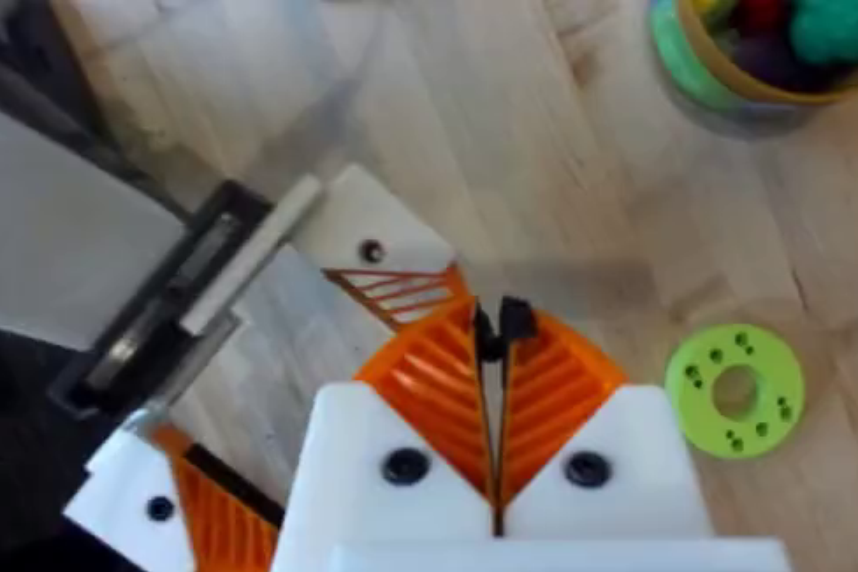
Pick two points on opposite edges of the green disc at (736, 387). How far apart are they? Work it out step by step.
True span ~ 8.7 cm
Opposite edges: (713, 328), (762, 452)
Apparent span = sqrt((762 - 713)**2 + (452 - 328)**2) = 133 px
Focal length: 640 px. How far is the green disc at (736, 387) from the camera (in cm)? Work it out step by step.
Distance = focal length * true span / apparent span = 640 * 8.7 / 133 = 41.9 cm
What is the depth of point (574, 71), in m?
0.43
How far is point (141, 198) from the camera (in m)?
0.21
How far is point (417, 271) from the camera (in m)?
0.25
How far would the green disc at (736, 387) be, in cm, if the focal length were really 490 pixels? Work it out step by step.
Distance = focal length * true span / apparent span = 490 * 8.7 / 133 = 32.1 cm
